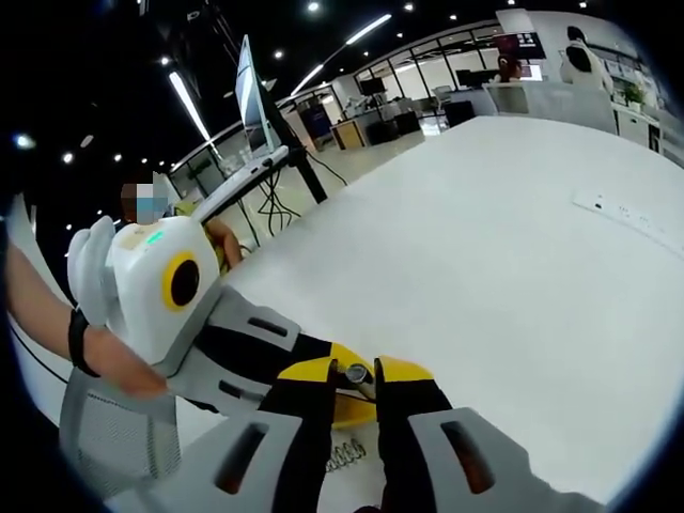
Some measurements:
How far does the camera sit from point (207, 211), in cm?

32.7 centimeters

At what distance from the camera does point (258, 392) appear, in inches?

3.9 inches

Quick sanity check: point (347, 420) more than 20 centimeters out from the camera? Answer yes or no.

no

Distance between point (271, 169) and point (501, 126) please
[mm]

688 millimeters

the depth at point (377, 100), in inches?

155.9 inches

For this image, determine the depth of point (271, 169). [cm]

35.3 centimeters

